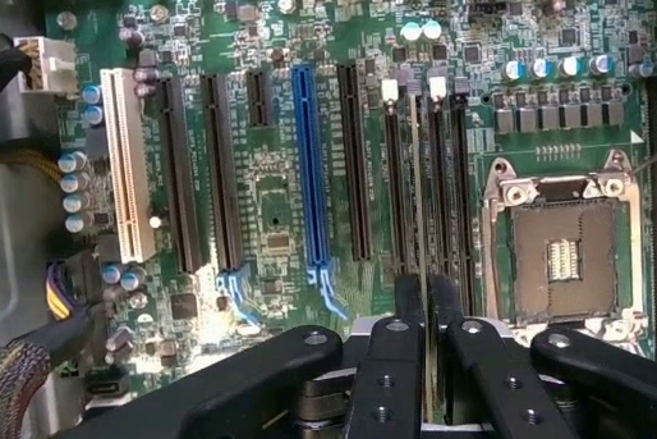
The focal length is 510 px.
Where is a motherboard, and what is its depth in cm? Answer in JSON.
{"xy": [292, 143], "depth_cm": 23.7}
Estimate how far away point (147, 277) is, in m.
0.239
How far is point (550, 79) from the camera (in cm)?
23.7
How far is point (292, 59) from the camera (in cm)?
23.4
